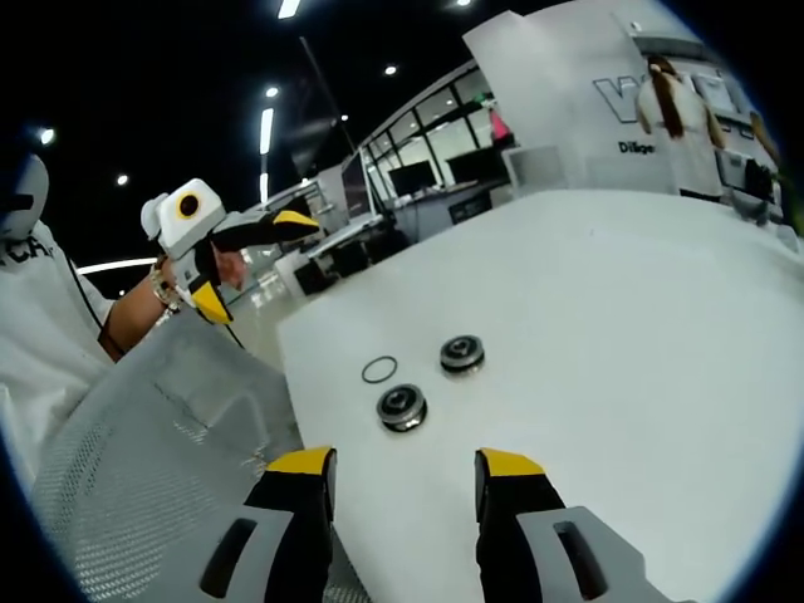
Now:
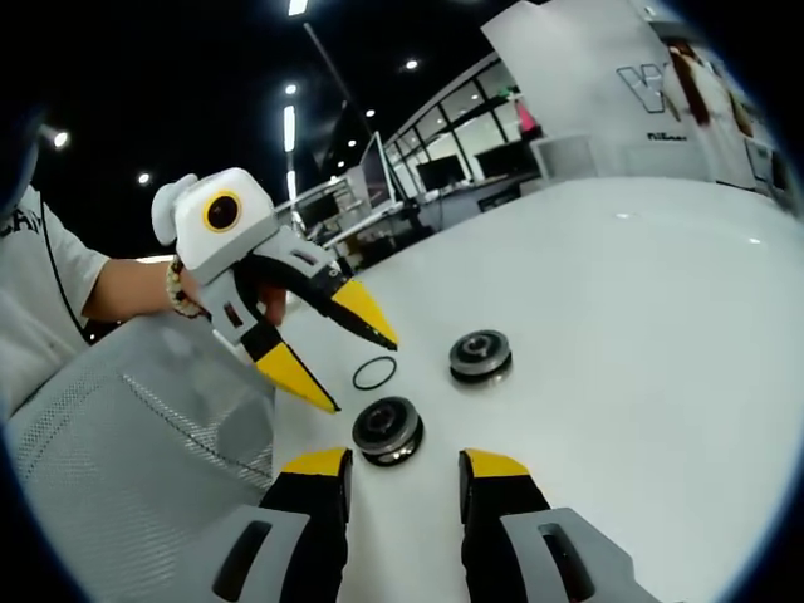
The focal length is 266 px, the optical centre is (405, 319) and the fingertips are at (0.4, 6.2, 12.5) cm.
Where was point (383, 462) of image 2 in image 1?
[399, 429]
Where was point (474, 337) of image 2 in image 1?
[458, 340]
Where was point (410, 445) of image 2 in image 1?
[417, 418]
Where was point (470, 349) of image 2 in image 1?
[455, 349]
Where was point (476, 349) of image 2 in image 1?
[459, 349]
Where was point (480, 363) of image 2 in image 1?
[461, 359]
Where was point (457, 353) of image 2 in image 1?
[446, 351]
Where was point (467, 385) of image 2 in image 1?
[453, 373]
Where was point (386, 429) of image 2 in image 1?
[402, 405]
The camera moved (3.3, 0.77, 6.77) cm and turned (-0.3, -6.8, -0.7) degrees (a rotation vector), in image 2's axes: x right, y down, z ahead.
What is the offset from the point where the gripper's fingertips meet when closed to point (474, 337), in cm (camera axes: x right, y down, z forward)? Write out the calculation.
Match in image 1: (458, 340)
Lens distortion: small
Without the rotation = (458, 340) rotated by (0.3, 6.8, 0.7) degrees = (491, 340)
Shift in x = 491 - 474 = 17 px
Pixels from centre = 491 - 405 = 86 px
Depth = (focal length * move right - pixels from centre * move ahead) / shift = (266 * 3.3 - 86 * 6.77) / 17 = (877.8 - 582.22) / 17 = 295.58 / 17 = 17.4 cm
Right of the camera = (x - centre x) * depth / focal length = (474 - 405) * 17.4 / 266 = 4.5 cm
Down from the camera = (y - centre y) * depth / focal length = (337 - 319) * 17.4 / 266 = 1.2 cm
Offset = (right, down, depth) - fingertips = (4.5, 1.2, 17.4) - (0.4, 6.2, 12.5) = (4.1, -5.0, 4.9) cm
Would closing now pinch that exact spot? no
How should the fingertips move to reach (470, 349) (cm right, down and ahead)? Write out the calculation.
Match in image 1: (455, 349)
Lens distortion: small
Without the rotation = (455, 349) rotated by (0.3, 6.8, 0.7) degrees = (488, 349)
Shift in x = 488 - 470 = 18 px
Pixels from centre = 488 - 405 = 83 px
Depth = (focal length * move right - pixels from centre * move ahead) / shift = (266 * 3.3 - 83 * 6.77) / 18 = (877.8 - 561.91) / 18 = 315.89 / 18 = 17.5 cm
Right of the camera: about 4.4 cm
Down from the camera: about 2.1 cm
Offset = (right, down, depth) - fingertips = (4.4, 2.1, 17.5) - (0.4, 6.2, 12.5) = (4.0, -4.1, 5.0) cm
Would closing now pinch that exact spot? no
